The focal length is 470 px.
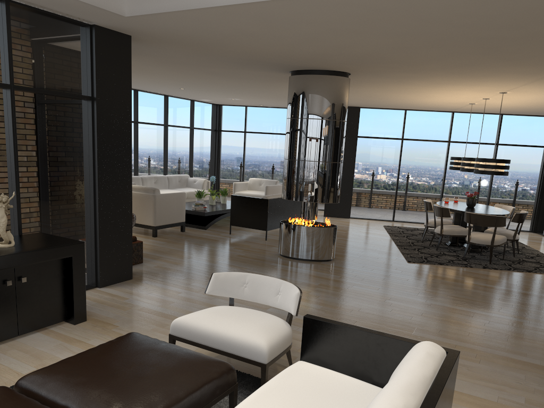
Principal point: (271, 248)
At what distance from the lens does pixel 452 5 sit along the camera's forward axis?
11.3 feet

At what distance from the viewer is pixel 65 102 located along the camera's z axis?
4619 mm

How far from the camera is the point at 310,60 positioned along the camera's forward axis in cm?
586

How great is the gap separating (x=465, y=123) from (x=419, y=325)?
8.15m

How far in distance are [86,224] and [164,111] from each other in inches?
276

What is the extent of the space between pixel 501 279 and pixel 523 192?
5688 mm

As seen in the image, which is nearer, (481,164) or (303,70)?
(303,70)

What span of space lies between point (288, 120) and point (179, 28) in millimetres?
2542

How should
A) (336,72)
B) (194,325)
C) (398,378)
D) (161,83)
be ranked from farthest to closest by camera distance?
(161,83) → (336,72) → (194,325) → (398,378)

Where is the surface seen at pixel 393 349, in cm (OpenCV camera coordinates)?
(61, 50, 235)

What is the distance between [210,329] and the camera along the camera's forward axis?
315cm

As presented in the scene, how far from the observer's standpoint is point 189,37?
501 centimetres

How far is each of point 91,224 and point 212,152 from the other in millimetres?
8498

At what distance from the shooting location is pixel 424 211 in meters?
11.7

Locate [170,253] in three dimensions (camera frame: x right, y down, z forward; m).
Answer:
(-1.52, 0.07, 7.05)

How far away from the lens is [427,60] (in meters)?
5.47

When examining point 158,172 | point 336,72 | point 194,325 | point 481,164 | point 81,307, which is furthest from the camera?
point 158,172

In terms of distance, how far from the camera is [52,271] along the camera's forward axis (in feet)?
13.1

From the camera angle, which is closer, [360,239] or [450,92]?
[450,92]

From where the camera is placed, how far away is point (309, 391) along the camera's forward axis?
2.24 metres

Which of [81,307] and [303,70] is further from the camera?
[303,70]

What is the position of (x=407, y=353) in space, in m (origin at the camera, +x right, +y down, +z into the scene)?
(0.64, 0.49, 2.19)

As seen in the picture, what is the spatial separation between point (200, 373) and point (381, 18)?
10.5 feet
